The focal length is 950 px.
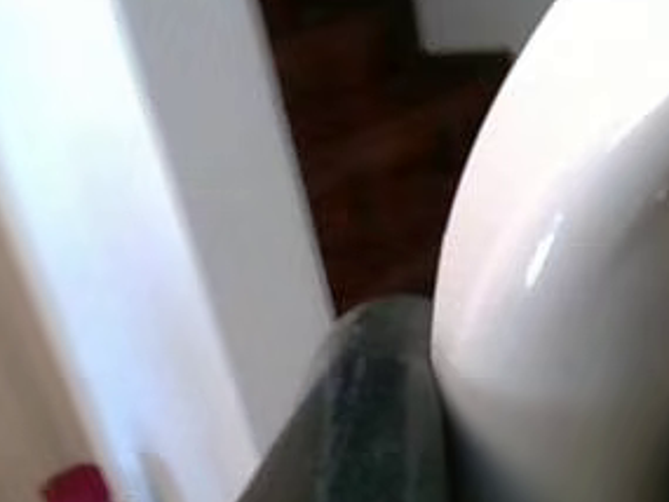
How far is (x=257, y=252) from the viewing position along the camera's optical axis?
3.149 feet

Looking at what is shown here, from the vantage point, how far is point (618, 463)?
0.068 m

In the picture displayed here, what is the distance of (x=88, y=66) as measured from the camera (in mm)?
930

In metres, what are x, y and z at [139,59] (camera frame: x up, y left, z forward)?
(0.168, 0.172, 0.881)

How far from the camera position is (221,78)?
0.921 m

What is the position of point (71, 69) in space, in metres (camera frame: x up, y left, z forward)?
(0.171, 0.248, 0.949)

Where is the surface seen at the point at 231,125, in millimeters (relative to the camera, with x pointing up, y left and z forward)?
(118, 97, 929)

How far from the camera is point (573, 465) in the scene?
68 mm

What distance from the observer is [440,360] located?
0.236ft

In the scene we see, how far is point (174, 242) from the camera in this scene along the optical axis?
94.3 centimetres

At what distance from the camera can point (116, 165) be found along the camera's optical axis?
96.1 cm

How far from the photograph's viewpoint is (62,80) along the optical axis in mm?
968
